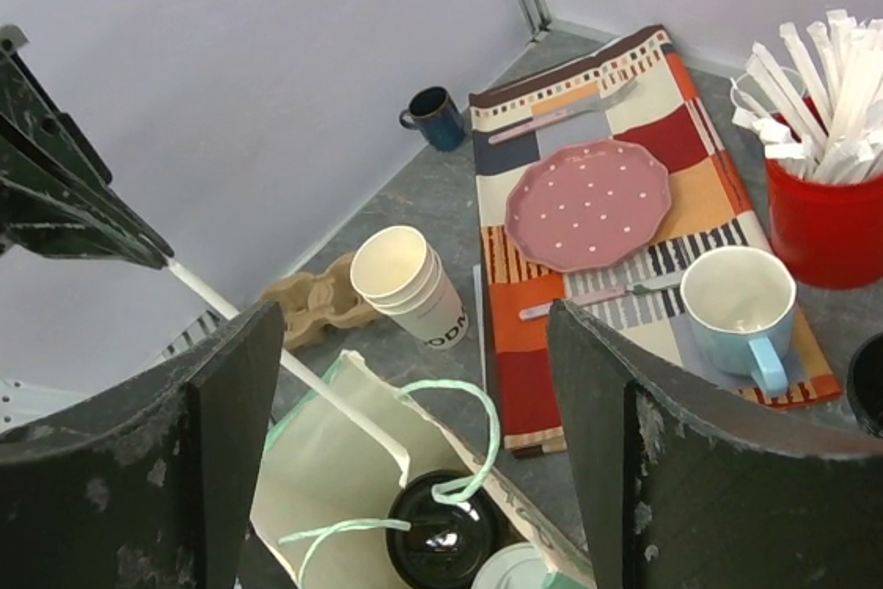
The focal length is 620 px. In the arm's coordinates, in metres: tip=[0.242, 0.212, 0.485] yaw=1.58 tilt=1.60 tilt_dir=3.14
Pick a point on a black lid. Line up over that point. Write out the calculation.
Black lid: pixel (451, 533)
Where the gripper would land: below the picture
Gap right in the picture ~ -0.131 m
Gap up in the picture ~ 0.053 m
Picture right, in the arm's axes = (cos(yaw), sin(yaw)) = (cos(1.58), sin(1.58)) = (-0.009, 1.000)
Picture up, in the arm's axes = (-sin(yaw), cos(yaw)) = (-1.000, -0.009)
Move = gap right * picture right + gap up * picture up = -0.131 * (-0.009, 1.000) + 0.053 * (-1.000, -0.009) = (-0.052, -0.131) m
Target = tip + move = (0.242, 0.212) + (-0.052, -0.131) = (0.190, 0.081) m
Length of the move = sqrt((-0.052)**2 + (-0.131)**2) = 0.141 m
Lined up before moving (within 0.02 m)? 0.141 >= 0.02, so no
